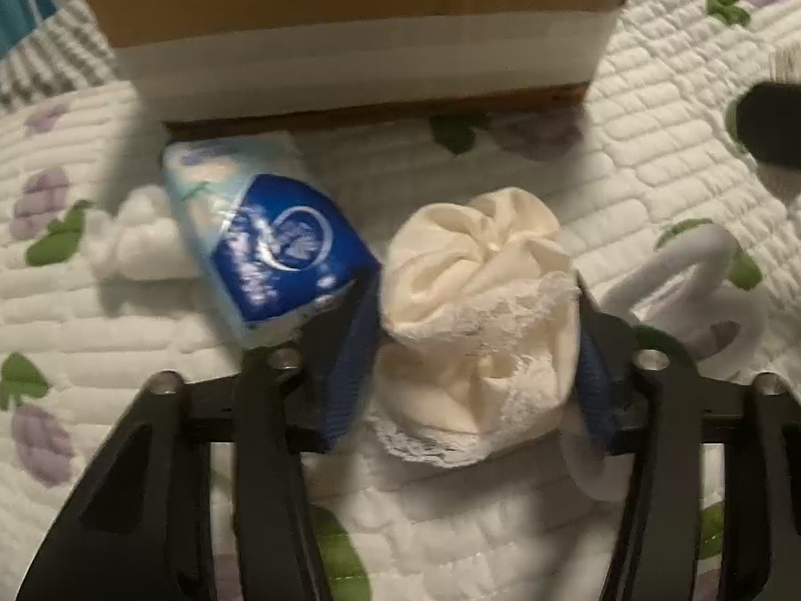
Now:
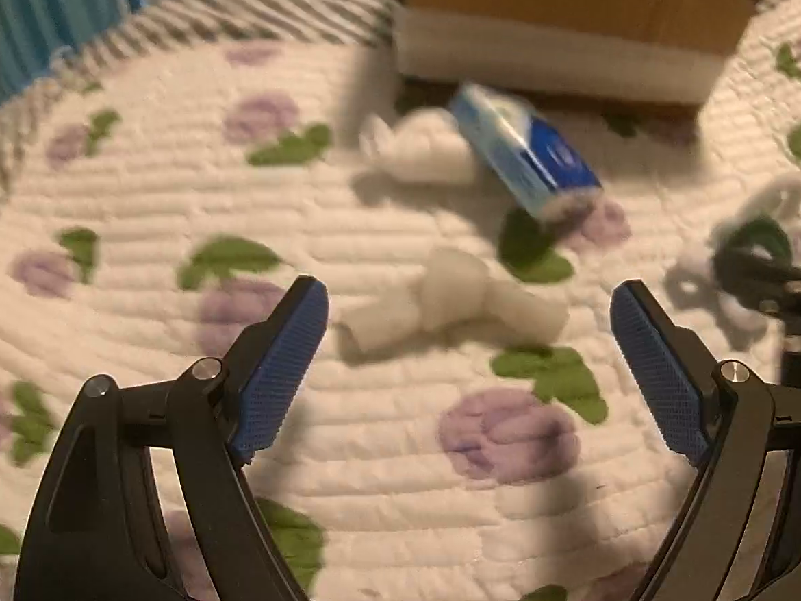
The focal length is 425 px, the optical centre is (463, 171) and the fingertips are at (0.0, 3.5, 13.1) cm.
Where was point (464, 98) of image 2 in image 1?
[168, 170]
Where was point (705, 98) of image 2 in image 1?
[591, 72]
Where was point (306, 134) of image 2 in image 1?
[67, 220]
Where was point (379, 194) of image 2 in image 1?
[121, 297]
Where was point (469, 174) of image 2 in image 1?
[194, 267]
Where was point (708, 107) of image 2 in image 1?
[603, 81]
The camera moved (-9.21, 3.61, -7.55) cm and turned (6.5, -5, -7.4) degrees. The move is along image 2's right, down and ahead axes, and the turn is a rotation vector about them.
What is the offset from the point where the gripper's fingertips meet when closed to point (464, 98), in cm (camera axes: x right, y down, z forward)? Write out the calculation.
In image 1: (168, 170)
Lens distortion: too large to triangulate
Depth: about 20.4 cm
Right of the camera = (x - centre x) * depth / focal length = (464 - 463) * 20.4 / 425 = 0.0 cm
Down from the camera = (y - centre y) * depth / focal length = (98 - 171) * 20.4 / 425 = -3.5 cm
From the fingertips = (right, down, depth) - fingertips = (0.0, -3.5, 20.4) - (0.0, 3.5, 13.1) = (0.0, -7.0, 7.3) cm
If I closed now, would that point be between the fingertips? no
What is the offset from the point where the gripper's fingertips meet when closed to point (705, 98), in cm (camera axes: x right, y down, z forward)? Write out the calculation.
In image 1: (591, 72)
Lens distortion: too large to triangulate
Depth: about 25.7 cm
Right of the camera: about 16.8 cm
Down from the camera: about -5.1 cm
From the fingertips = (right, down, depth) - fingertips = (16.8, -5.1, 25.7) - (0.0, 3.5, 13.1) = (16.8, -8.6, 12.6) cm
If I closed now, would that point be between the fingertips? no
